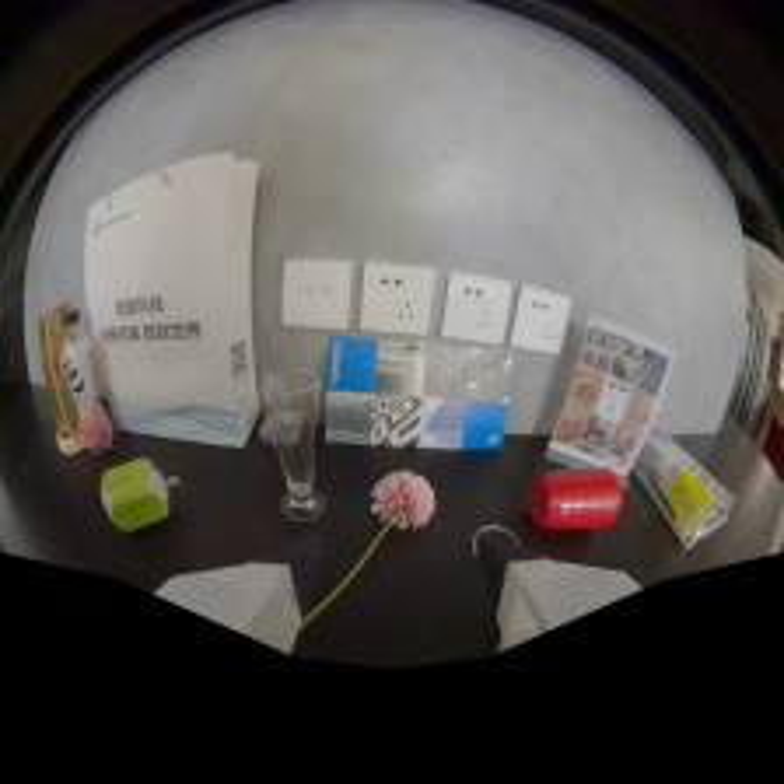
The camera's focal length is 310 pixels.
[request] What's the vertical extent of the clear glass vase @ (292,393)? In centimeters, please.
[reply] about 14.0 cm
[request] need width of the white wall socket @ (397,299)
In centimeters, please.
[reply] about 8.3 cm
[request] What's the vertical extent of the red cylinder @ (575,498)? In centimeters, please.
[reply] about 7.1 cm
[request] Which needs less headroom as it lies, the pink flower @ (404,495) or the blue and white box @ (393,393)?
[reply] the pink flower
